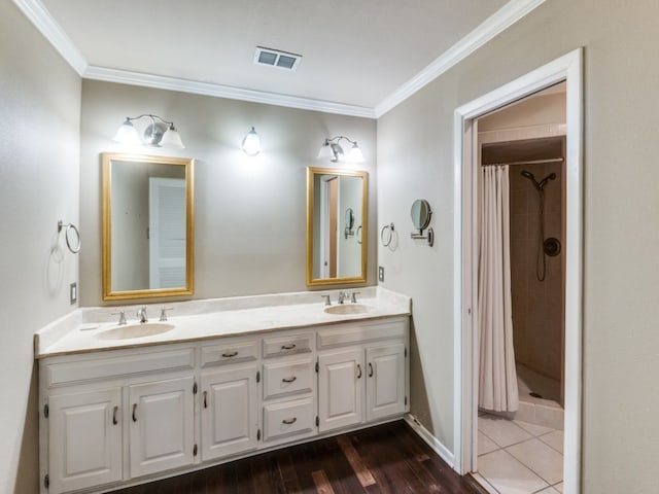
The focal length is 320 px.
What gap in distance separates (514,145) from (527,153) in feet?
1.27

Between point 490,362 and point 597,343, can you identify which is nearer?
point 597,343

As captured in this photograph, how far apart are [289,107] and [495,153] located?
189cm

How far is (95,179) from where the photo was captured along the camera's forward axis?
2.14m

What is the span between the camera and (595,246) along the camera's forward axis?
4.03ft

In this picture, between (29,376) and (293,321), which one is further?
(293,321)

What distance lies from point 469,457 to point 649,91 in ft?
6.56

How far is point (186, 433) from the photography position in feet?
6.14

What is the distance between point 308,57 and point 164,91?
108 cm

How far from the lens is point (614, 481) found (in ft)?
3.87

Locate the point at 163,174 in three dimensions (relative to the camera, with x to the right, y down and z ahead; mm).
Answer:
(-1188, -519, 2297)

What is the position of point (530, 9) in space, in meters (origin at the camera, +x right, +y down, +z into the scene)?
(0.91, -1.07, 1.45)

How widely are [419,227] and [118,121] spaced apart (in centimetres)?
218

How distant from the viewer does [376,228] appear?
2.90 meters

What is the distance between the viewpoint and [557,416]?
2.43 metres

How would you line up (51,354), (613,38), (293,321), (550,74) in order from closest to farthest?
(613,38), (550,74), (51,354), (293,321)

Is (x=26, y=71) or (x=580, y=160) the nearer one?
(x=580, y=160)

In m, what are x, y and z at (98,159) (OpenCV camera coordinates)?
(-1.54, -0.59, 2.14)

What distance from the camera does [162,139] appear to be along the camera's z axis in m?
2.17

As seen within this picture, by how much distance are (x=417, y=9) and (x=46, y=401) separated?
106 inches

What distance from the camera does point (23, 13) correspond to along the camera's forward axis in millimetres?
1476

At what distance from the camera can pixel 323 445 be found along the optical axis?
2.19 meters

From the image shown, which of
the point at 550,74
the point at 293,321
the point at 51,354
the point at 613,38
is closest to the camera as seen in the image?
the point at 613,38
